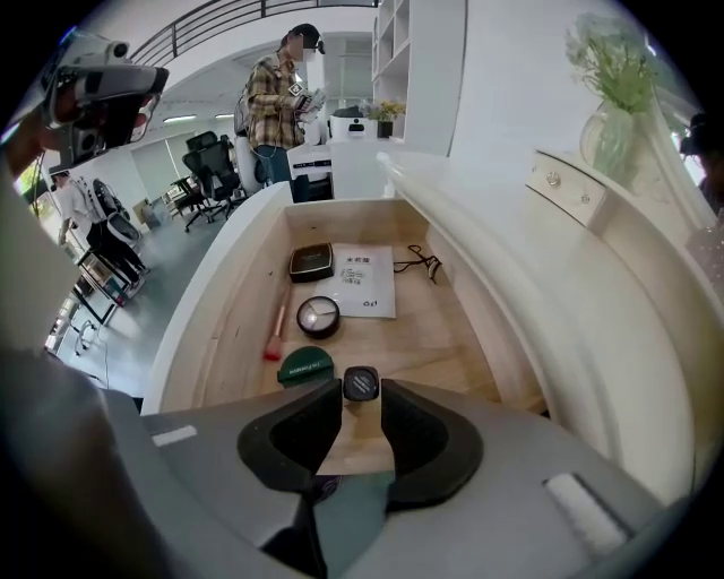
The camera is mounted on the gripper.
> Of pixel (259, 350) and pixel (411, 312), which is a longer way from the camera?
pixel (411, 312)
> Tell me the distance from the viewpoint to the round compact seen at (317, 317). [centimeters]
18.6 cm
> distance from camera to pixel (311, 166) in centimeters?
71.6 cm
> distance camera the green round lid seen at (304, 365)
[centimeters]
15.3 cm
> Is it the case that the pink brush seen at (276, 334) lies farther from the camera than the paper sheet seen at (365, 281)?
no
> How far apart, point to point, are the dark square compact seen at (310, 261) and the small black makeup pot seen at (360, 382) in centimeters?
19.2 cm
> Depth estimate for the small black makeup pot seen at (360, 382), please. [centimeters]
9.9 cm
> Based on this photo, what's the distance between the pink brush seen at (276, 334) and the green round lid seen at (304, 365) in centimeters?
5.8 cm
